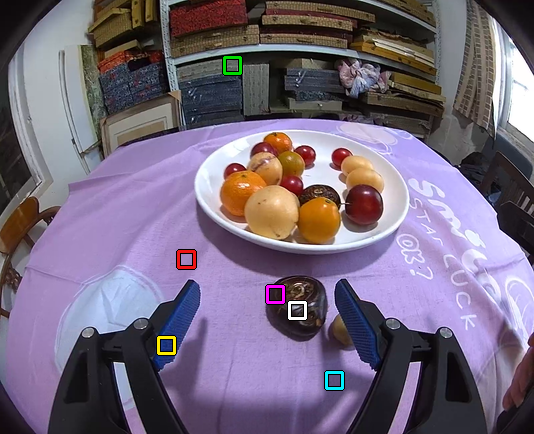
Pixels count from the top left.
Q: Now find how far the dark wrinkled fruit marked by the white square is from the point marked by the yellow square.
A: They're about 3.5 in apart.
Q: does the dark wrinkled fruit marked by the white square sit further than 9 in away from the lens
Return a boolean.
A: False
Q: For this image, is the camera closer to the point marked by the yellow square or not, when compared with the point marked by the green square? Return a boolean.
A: True
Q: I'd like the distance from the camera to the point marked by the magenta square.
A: Somewhere near 5.6 in.
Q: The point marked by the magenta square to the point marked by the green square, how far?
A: Straight line: 51.9 in.
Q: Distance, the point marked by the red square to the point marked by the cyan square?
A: About 6.6 in.
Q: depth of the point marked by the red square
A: I'd say 7.4 in.
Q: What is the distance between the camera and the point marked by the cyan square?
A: That's 4.3 in.
